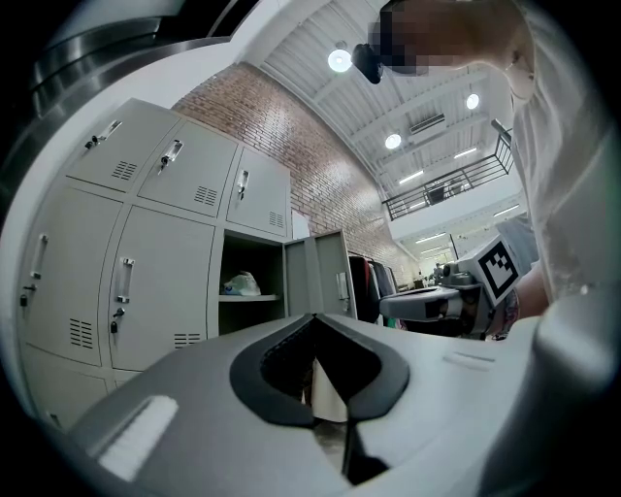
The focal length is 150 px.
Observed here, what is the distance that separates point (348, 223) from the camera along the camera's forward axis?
6.911 feet

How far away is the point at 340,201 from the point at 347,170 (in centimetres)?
122.6

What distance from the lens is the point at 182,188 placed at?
358mm

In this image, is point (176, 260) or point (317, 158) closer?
point (176, 260)

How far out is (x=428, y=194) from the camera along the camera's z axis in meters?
3.392

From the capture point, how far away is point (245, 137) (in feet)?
3.686

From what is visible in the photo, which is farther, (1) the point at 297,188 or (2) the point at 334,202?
(2) the point at 334,202

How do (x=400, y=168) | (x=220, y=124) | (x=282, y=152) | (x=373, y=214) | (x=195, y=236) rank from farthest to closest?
(x=400, y=168) > (x=373, y=214) > (x=282, y=152) > (x=220, y=124) > (x=195, y=236)

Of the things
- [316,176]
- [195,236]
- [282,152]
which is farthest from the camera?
[316,176]

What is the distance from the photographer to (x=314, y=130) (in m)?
2.331

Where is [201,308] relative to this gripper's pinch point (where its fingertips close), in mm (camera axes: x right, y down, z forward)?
(-302, 113, 214)

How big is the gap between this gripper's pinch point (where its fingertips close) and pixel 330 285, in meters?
0.394

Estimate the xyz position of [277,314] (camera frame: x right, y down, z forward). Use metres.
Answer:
(-0.136, 0.286, 0.572)

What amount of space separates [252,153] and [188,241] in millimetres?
515

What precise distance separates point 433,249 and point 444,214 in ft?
5.056

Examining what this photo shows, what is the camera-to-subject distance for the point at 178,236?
1.070 feet

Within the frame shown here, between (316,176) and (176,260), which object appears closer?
(176,260)

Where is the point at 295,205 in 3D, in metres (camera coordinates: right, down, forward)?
(-0.147, -0.403, 1.391)

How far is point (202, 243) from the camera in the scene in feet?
1.236

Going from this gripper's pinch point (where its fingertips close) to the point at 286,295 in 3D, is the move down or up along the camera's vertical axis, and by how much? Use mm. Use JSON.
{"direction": "down", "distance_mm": 135}

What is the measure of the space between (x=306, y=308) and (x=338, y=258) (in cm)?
21.0

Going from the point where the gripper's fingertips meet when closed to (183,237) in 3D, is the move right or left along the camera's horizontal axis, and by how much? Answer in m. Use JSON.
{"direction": "left", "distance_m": 0.367}

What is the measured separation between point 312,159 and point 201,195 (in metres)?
1.892

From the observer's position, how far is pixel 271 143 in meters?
1.371

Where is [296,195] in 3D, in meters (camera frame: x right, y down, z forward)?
(-0.143, -0.519, 1.435)

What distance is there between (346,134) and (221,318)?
4.686 meters

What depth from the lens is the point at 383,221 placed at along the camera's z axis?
3.664m
